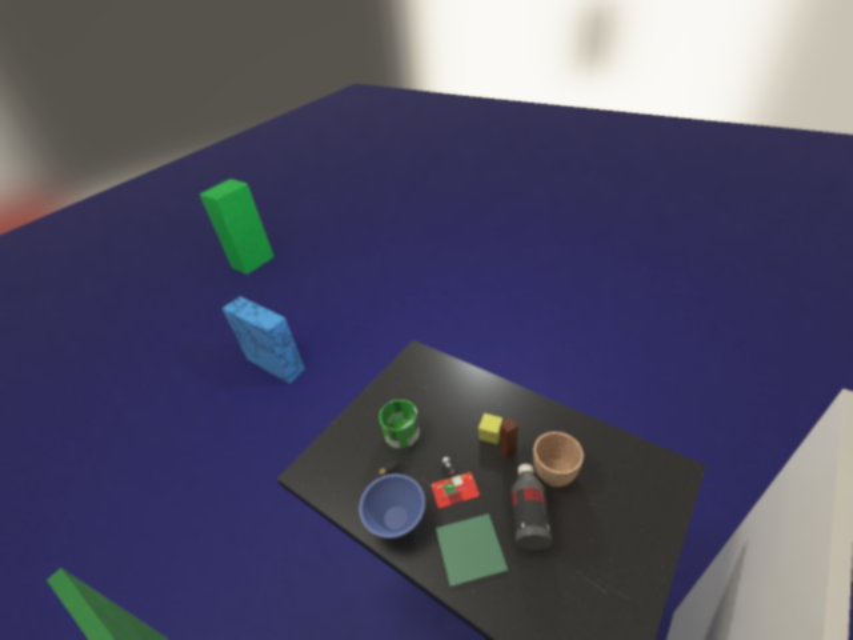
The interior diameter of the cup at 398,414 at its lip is 79 millimetres.
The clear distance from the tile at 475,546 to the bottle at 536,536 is 33 millimetres.
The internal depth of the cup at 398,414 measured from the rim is 66 millimetres.
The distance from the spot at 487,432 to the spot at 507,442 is 68 millimetres.
